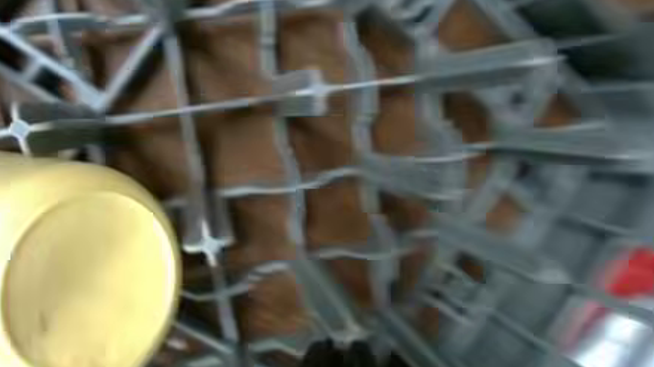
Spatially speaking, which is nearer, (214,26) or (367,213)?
(214,26)

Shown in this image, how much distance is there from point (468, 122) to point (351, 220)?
0.262ft

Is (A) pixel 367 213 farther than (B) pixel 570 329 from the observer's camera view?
Yes

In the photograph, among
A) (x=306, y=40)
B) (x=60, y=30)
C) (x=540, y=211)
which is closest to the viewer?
(x=60, y=30)

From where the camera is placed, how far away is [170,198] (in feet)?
0.711

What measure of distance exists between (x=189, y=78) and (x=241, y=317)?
11.4 cm

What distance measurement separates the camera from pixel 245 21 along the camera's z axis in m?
0.217

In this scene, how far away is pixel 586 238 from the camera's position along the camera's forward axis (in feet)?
0.717

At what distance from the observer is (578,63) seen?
0.240 m

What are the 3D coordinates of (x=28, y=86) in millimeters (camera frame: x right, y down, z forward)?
(-118, -38, 196)

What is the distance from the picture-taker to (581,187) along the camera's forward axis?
0.238 metres

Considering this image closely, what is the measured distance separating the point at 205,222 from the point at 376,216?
84 millimetres

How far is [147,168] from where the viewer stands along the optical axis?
0.212 metres

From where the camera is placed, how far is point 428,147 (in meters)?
0.243

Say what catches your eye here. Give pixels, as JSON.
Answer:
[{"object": "cup", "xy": [31, 284]}]

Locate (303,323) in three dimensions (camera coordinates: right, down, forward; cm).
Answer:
(-1.1, 7.0, 24.0)

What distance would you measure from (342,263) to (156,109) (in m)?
0.114

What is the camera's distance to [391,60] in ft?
0.776
